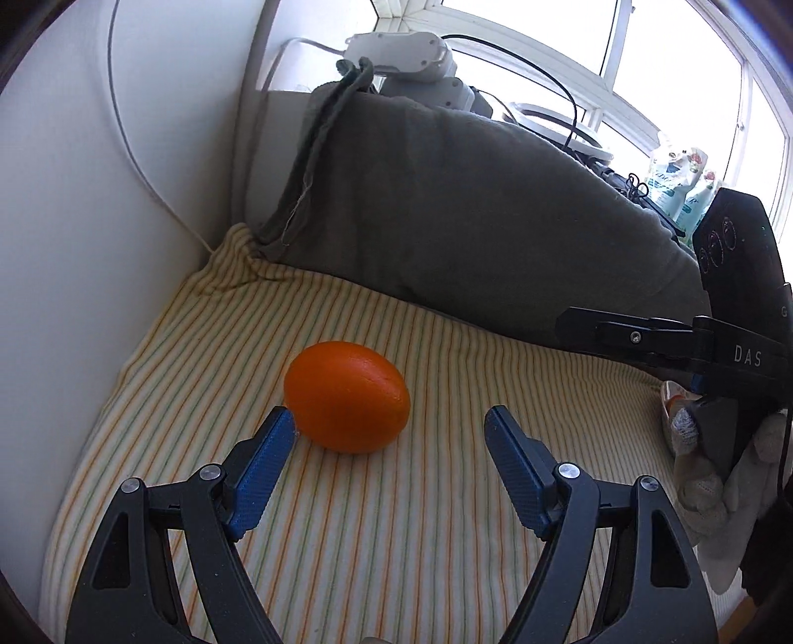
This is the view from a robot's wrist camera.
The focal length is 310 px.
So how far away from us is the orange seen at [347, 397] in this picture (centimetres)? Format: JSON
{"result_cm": 15.1}
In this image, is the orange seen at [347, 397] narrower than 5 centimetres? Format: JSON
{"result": false}
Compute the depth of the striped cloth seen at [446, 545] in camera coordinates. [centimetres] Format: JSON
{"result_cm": 14.1}
